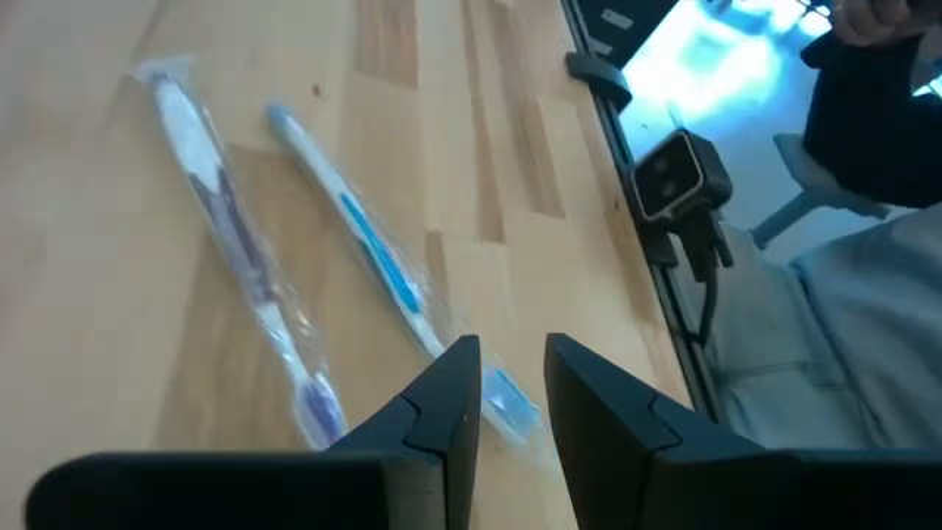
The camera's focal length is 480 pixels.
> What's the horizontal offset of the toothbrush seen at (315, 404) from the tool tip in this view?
63 millimetres left
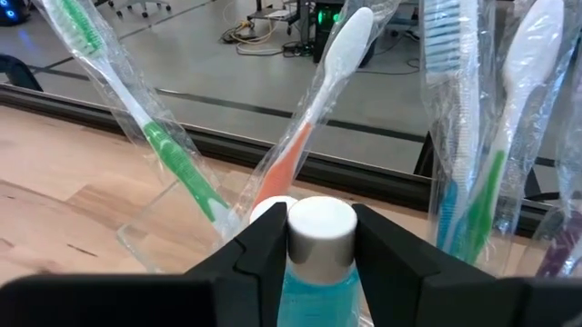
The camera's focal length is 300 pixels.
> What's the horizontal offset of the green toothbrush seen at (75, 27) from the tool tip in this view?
101 millimetres left
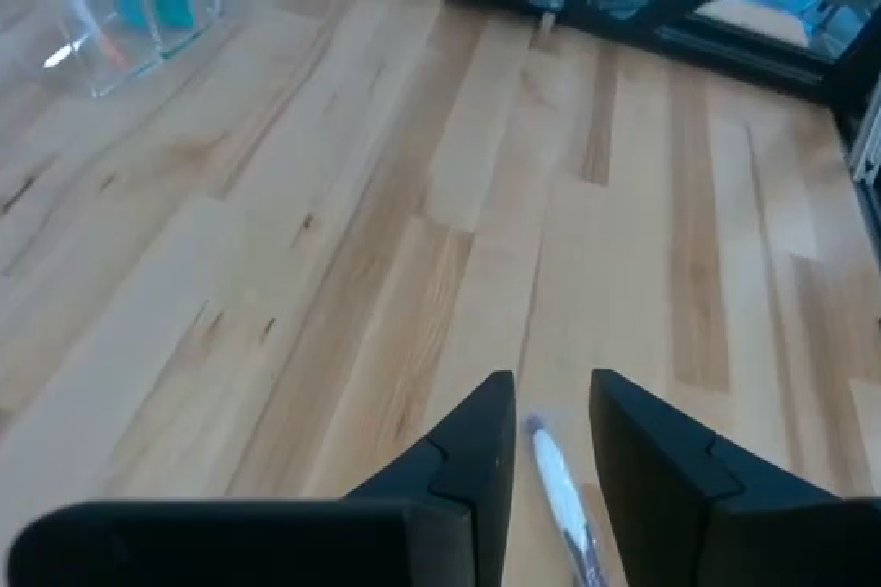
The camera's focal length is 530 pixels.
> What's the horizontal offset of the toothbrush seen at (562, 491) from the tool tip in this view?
16 millimetres right
